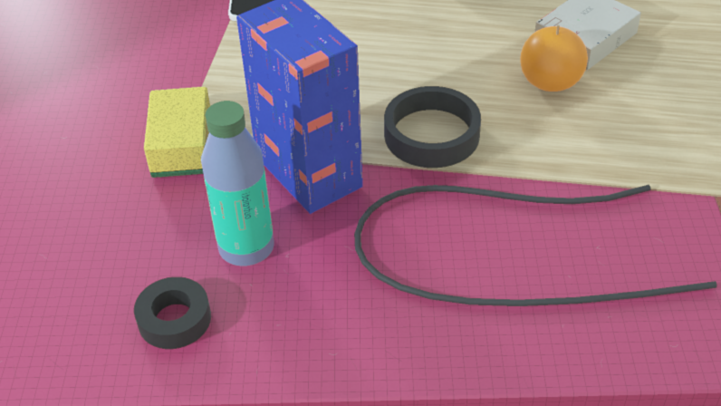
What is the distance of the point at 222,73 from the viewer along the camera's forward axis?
104.7 centimetres

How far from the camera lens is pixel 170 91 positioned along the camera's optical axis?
0.969 metres

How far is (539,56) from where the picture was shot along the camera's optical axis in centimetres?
97.2

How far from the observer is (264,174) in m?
0.813

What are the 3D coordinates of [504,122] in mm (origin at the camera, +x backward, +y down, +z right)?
(-980, -79, 141)

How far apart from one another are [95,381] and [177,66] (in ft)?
1.318

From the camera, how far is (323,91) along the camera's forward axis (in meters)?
0.814

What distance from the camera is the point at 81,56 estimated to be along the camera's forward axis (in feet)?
3.540

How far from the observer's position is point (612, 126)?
971 millimetres

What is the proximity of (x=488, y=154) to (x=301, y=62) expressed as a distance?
0.241 metres

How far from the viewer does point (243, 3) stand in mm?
1123

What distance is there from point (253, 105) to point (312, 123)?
93 millimetres

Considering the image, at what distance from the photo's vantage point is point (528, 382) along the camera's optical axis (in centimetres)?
77.0

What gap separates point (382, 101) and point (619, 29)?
261 millimetres

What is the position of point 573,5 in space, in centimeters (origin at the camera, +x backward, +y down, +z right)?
(-106.7, -21.1, 22.9)

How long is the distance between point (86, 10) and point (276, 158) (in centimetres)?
38.0

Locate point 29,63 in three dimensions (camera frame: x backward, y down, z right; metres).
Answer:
(-1.073, -0.151, -0.359)

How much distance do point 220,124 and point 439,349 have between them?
0.248 metres
